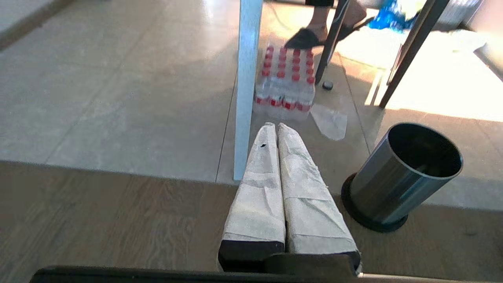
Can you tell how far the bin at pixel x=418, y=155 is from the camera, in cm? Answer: 79.4 cm.
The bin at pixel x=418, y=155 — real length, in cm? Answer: 37.0 cm.
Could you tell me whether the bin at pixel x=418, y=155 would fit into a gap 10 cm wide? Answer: No.
